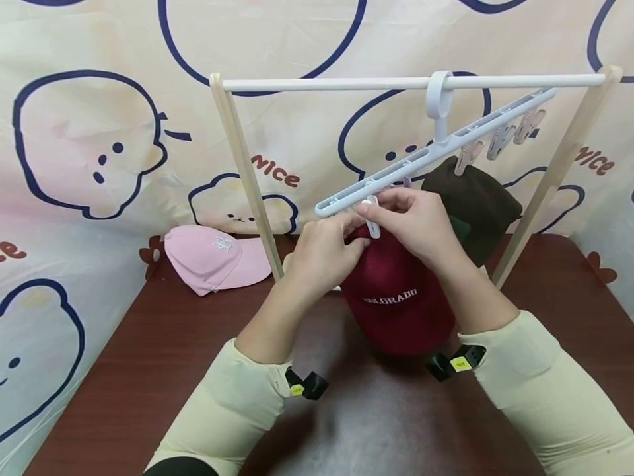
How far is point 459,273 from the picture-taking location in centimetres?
32.1

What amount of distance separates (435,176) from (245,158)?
0.294 m

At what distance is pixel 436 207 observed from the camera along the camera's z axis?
343 mm

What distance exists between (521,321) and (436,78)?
0.960 feet

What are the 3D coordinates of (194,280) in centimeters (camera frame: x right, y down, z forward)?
(-24.5, 9.6, 65.9)

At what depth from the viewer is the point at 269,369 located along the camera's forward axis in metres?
0.328

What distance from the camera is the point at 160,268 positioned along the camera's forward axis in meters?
0.749

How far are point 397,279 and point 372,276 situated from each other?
0.109 ft

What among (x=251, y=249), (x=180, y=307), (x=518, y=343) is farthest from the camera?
(x=251, y=249)

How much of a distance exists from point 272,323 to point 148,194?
1.638ft

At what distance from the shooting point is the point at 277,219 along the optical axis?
0.704m

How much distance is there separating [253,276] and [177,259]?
15.5 cm

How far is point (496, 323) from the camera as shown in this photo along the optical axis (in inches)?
12.32

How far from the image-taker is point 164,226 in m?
0.757

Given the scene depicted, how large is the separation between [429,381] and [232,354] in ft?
1.156

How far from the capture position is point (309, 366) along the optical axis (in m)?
0.546

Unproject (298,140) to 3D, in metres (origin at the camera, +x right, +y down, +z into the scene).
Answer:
(-0.031, -0.194, 0.568)

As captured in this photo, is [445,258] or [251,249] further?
[251,249]

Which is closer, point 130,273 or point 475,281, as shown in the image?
point 475,281

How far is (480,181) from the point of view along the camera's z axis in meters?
0.446

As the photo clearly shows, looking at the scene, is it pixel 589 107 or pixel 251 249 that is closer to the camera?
pixel 589 107

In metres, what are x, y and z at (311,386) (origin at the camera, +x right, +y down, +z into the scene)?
(-0.006, 0.189, 0.362)

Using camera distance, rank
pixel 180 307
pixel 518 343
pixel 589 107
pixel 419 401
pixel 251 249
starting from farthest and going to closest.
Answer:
1. pixel 251 249
2. pixel 180 307
3. pixel 419 401
4. pixel 589 107
5. pixel 518 343
